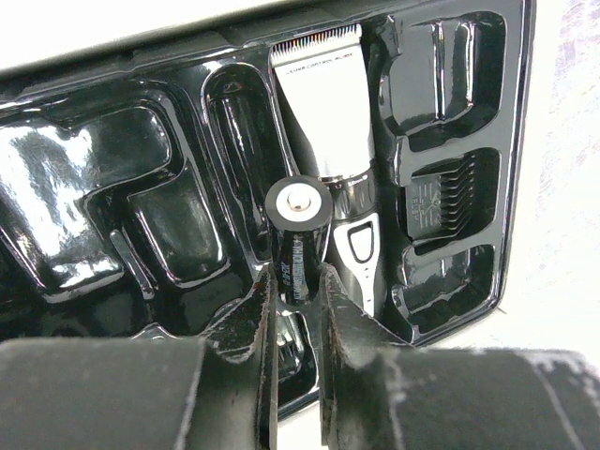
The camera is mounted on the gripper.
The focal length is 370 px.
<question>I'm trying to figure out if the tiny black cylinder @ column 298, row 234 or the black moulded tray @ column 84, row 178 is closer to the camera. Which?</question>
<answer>The tiny black cylinder is in front.</answer>
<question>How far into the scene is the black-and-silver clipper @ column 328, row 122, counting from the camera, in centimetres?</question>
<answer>About 15.2 centimetres.</answer>
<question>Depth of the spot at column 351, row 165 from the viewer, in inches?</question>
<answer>That's 6.3 inches.</answer>
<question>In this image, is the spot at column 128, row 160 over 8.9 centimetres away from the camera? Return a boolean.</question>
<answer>true</answer>
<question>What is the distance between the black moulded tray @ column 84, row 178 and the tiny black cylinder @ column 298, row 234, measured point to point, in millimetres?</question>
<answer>It's about 112 millimetres.</answer>
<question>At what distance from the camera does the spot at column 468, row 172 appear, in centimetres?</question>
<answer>I'd estimate 19.5 centimetres.</answer>
